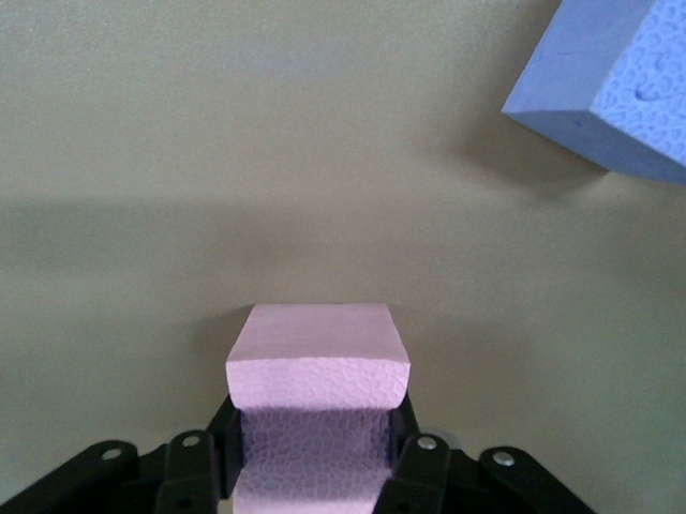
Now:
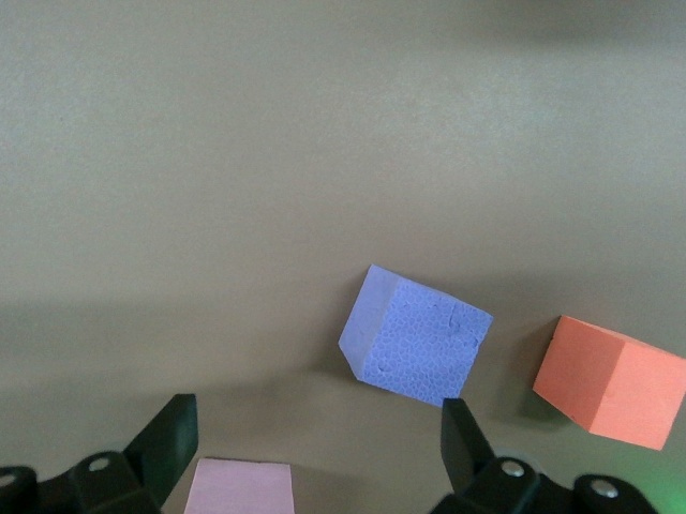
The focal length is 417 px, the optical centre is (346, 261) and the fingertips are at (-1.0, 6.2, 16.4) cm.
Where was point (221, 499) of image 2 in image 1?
[288, 333]
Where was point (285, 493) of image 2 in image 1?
[384, 325]
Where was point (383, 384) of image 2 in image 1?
[633, 127]
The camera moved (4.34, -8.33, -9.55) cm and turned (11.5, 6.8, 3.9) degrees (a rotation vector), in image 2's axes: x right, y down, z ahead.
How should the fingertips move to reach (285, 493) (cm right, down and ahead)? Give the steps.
Match in image 1: (384, 325)
Lens distortion: small
Without the rotation = (384, 325) rotated by (-11.5, -6.8, -3.9) degrees = (342, 413)
Parallax in y = 413 − 493 = -80 px
Pixels from centre = 413 − 261 = 152 px
Depth = (focal length × move down − pixels from centre × move ahead) ÷ parallax = (417 × (-8.33) − 152 × (-9.55)) ÷ (-80) = (-3473.61 − (-1451.6)) ÷ (-80) = -2022.01 ÷ (-80) = 25.3 cm
Right of the camera ≈ -3.7 cm
Down from the camera ≈ 14.3 cm
Offset = (right, down, depth) − fingertips = (-3.7, 14.3, 25.3) − (-1.0, 6.2, 16.4) = (-2.7, 8.1, 8.9) cm
Between the fingers? no
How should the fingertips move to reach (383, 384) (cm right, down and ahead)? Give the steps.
Match in image 1: (633, 127)
Lens distortion: small
Without the rotation = (633, 127) rotated by (-11.5, -6.8, -3.9) degrees = (549, 205)
Parallax in y = 205 − 384 = -179 px
Pixels from centre = 205 − 261 = -56 px
Depth = (focal length × move down − pixels from centre × move ahead) ÷ parallax = (417 × (-8.33) − (-56) × (-9.55)) ÷ (-179) = (-3473.61 − 534.8) ÷ (-179) = -4008.41 ÷ (-179) = 22.4 cm
Right of the camera = (x − centre x) × depth ÷ focal length = (383 − 346) × 22.4 ÷ 417 = 2.0 cm
Down from the camera = (y − centre y) × depth ÷ focal length = (384 − 261) × 22.4 ÷ 417 = 6.6 cm
Offset = (right, down, depth) − fingertips = (2.0, 6.6, 22.4) − (-1.0, 6.2, 16.4) = (3.0, 0.4, 6.0) cm
Between the fingers? no
